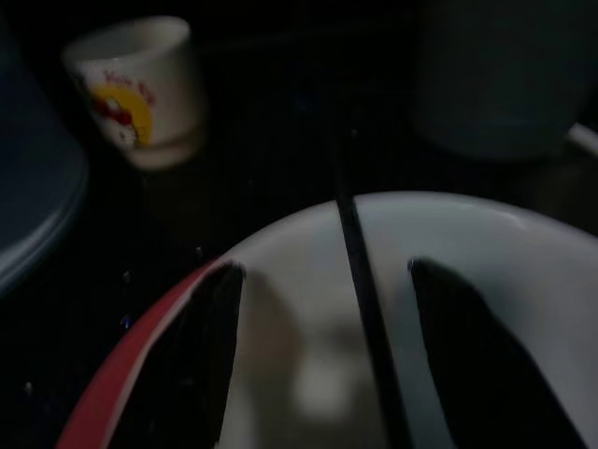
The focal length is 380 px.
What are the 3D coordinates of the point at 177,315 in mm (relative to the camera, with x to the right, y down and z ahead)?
(-29, 21, 86)

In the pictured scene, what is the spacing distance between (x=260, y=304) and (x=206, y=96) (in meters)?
0.207

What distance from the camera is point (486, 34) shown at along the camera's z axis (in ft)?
0.680

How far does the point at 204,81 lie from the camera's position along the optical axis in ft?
0.922

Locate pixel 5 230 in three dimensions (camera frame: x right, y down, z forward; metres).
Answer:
(-0.176, 0.005, 0.221)

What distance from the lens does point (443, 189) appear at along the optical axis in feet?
0.798

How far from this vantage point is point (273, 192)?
0.834 ft

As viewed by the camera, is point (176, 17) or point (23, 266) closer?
point (23, 266)

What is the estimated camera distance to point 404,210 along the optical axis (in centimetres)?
13.6

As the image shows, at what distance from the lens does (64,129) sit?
0.290m

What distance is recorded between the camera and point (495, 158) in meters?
0.260

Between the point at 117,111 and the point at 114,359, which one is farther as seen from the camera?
the point at 117,111

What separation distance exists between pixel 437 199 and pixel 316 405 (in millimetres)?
83

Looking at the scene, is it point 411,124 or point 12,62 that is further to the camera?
point 411,124

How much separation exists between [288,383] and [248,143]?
210mm

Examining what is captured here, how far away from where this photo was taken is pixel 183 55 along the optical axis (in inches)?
9.77

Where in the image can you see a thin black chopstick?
(359, 280)

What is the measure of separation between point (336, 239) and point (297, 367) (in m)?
0.047
